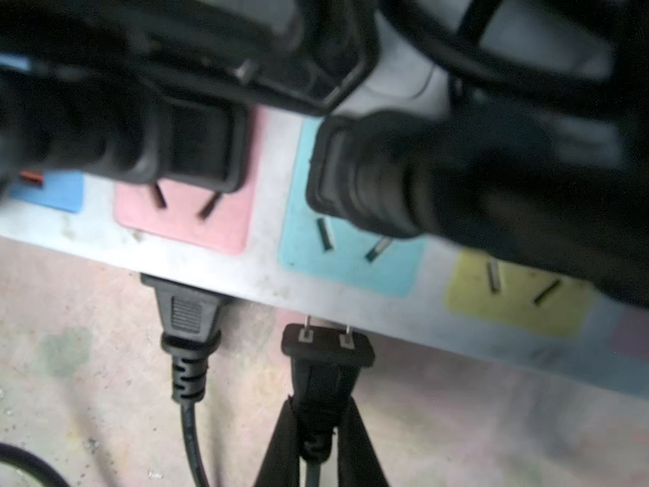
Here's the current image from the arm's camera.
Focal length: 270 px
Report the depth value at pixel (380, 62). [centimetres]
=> Approx. 6.5 cm
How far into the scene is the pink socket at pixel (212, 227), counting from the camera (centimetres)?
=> Approx. 7.0 cm
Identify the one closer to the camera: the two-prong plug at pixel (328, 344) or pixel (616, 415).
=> The two-prong plug at pixel (328, 344)
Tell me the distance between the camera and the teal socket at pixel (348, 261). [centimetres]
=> Approx. 7.2 cm
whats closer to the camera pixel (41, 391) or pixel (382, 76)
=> Pixel (382, 76)
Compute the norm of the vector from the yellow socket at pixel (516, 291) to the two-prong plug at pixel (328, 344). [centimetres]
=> Approx. 5.3 cm
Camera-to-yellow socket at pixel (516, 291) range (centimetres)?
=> Approx. 7.4 cm
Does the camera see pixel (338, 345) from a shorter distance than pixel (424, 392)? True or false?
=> True
